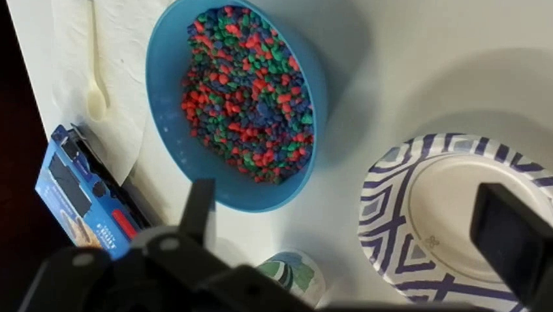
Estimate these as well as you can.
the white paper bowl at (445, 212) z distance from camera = 36.2cm
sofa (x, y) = no sofa in view
